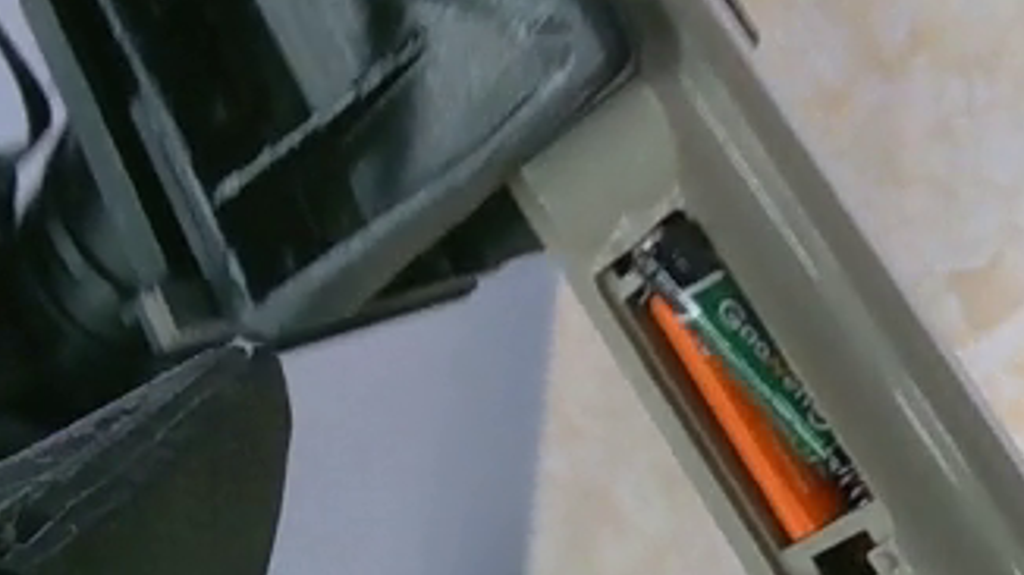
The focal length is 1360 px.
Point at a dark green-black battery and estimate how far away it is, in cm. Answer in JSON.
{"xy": [673, 259], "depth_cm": 20.3}
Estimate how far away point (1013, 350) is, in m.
0.491
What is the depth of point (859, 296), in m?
0.192
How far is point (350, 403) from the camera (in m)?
0.762
